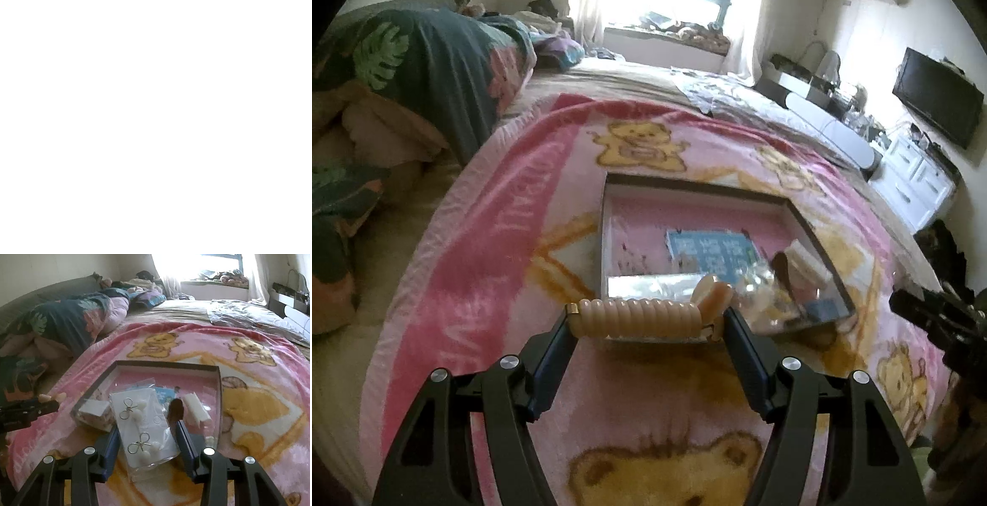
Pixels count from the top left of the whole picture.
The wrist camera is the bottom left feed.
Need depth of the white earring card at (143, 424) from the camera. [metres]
0.106 m
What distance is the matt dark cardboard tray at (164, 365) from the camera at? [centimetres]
38.8 cm
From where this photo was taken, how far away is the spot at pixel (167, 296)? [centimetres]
223.8 cm
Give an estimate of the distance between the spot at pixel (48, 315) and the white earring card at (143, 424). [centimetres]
57.7 cm
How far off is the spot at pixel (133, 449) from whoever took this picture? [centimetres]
9.4 cm
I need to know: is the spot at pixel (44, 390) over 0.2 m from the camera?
Yes
